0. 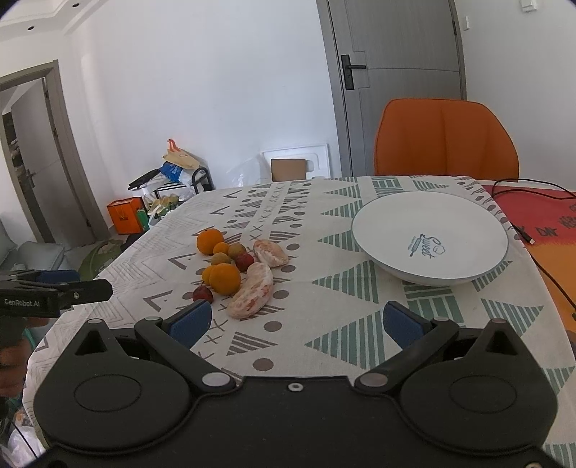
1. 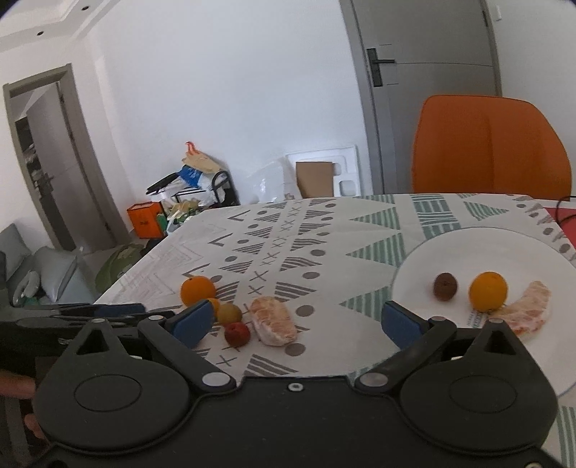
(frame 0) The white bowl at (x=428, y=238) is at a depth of 34 cm.
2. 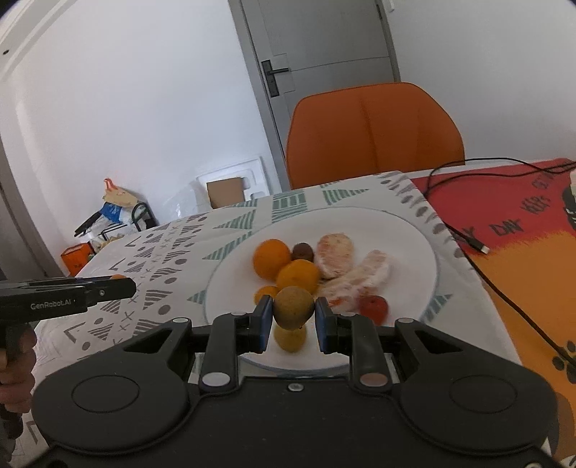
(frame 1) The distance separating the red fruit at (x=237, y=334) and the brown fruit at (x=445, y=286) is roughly 20 cm.
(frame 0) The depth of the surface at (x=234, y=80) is 158 cm.
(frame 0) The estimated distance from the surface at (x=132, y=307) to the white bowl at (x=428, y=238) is 43 cm.
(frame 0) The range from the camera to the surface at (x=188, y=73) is 159 cm.
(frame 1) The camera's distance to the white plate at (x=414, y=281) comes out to 23 cm.
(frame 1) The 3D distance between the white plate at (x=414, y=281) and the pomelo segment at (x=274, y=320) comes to 14 cm.
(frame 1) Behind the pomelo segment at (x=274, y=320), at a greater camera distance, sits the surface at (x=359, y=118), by 122 cm.
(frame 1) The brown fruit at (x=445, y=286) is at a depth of 22 cm.
